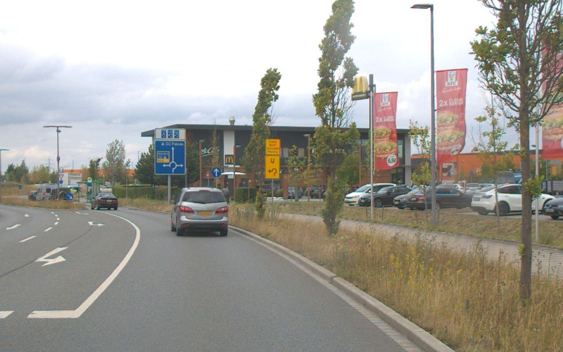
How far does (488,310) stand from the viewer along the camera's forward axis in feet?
24.1

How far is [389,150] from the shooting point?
3810cm

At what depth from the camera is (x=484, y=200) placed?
3737 cm

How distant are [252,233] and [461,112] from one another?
12122 mm

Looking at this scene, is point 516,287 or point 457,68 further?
point 457,68

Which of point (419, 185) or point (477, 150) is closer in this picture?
point (477, 150)

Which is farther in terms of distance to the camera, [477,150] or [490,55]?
[477,150]

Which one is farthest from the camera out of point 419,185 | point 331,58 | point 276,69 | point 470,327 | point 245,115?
point 419,185

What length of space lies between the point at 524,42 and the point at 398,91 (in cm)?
3002

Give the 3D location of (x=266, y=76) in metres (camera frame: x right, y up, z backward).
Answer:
(-0.63, 4.04, -29.82)

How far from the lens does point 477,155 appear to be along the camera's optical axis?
27.6 m

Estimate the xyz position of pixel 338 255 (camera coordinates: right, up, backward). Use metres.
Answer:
(1.09, -1.43, -13.30)

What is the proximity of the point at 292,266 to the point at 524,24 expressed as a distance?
23.6 ft

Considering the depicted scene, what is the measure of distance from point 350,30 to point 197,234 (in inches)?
358

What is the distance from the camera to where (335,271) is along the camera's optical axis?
1217cm

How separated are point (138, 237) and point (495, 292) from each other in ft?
48.7

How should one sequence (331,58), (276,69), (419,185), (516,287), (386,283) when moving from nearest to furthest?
(516,287) → (386,283) → (331,58) → (276,69) → (419,185)

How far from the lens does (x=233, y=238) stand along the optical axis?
22.1 meters

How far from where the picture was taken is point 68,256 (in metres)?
15.5

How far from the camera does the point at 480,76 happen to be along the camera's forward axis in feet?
28.2

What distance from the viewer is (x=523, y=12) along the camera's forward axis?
320 inches

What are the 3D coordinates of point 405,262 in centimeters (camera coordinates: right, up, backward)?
(198, -133, -1131)

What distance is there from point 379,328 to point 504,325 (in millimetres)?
1440
